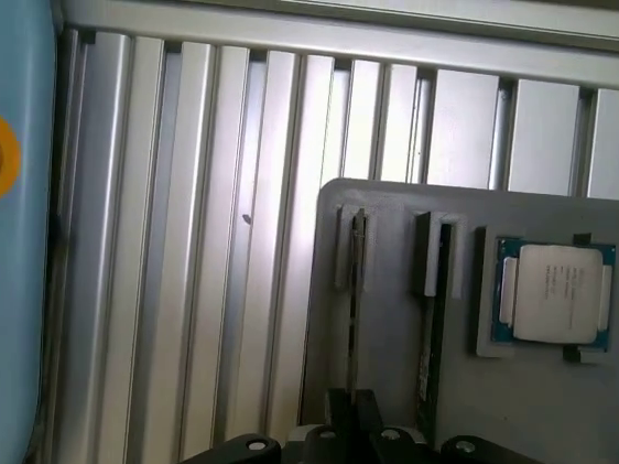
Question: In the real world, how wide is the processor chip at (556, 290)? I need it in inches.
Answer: I'd say 2 in.

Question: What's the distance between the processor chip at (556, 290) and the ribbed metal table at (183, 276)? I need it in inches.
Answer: ~7 in

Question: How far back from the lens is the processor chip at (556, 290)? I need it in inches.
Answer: The processor chip at (556, 290) sits about 8 in away.

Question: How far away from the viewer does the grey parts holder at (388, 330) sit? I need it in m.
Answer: Roughly 0.21 m from the viewpoint.

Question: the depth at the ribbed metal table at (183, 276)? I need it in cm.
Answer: Looks like 21 cm.

